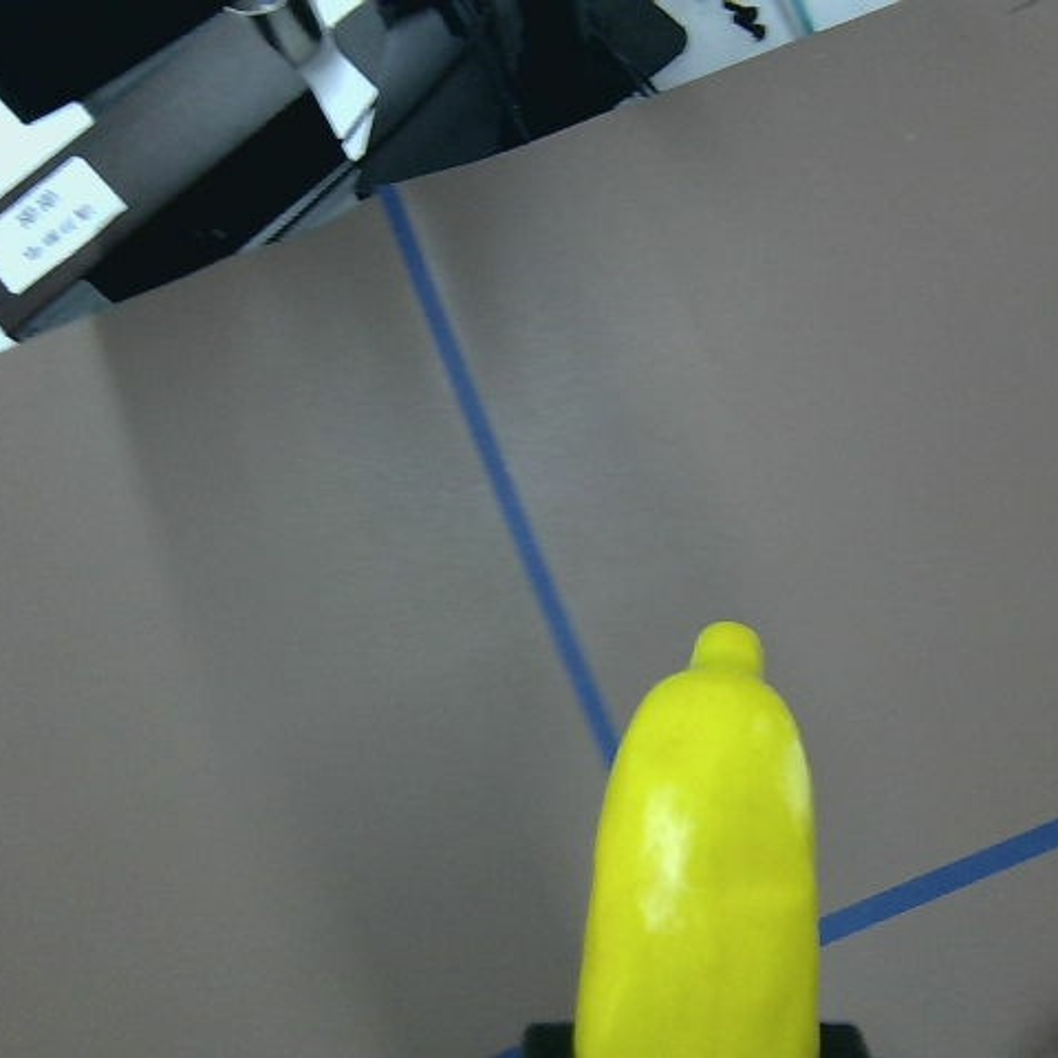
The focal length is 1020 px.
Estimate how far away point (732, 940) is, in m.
0.128
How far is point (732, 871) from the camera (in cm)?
13.3
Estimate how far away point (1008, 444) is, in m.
0.465
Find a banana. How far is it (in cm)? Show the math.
Location: (702, 915)
Edges: (598, 839), (814, 839)
Span in pixels = 814 - 598 = 216 px
Real span ≈ 3.0 cm
Depth = focal length · real span / span in pixels = 1020 · 3.0 / 216 = 14.2 cm
